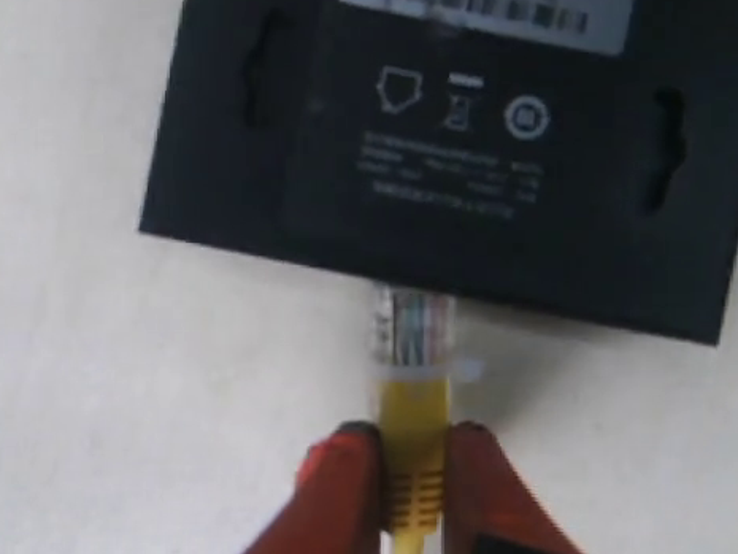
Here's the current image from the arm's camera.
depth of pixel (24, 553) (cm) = 14.3
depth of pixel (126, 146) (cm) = 13.5
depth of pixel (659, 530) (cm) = 13.4
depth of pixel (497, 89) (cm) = 10.1
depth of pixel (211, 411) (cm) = 13.8
